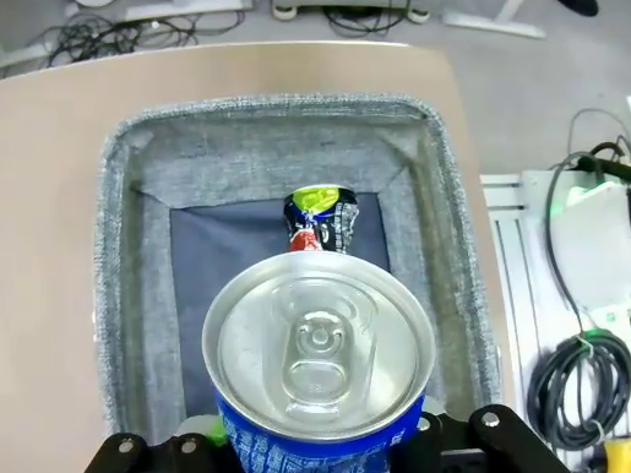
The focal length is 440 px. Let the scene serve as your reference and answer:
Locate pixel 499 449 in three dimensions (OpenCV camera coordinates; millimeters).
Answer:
(45, 50, 92)

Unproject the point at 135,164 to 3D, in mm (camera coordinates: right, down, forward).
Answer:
(-122, -50, 283)

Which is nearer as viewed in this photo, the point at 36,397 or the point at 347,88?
the point at 36,397

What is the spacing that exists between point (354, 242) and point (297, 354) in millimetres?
240

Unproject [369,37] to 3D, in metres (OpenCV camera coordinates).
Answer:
(0.202, -0.725, 1.504)

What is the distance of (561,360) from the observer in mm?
444

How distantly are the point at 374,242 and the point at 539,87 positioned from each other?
64.61 inches

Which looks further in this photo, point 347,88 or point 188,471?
point 347,88

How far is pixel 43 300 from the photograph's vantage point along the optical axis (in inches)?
11.72

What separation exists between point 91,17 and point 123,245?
5.200 feet

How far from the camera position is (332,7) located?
1511 millimetres

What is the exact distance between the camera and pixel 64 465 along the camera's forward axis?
0.265m

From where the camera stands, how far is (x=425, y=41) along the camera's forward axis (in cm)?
156.5

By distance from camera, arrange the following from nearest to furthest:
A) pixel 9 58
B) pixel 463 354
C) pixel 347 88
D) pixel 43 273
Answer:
pixel 463 354 < pixel 43 273 < pixel 347 88 < pixel 9 58

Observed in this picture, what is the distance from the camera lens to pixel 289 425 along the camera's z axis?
8.7 centimetres

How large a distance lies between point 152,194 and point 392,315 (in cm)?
25.5

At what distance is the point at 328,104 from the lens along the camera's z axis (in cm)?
28.7

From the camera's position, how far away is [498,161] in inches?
57.11

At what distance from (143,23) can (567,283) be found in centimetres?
153.8

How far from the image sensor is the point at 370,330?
10.1 centimetres

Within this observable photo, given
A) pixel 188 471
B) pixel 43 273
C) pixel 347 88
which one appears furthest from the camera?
pixel 347 88

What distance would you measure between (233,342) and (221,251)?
226 mm

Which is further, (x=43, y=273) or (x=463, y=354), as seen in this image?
(x=43, y=273)
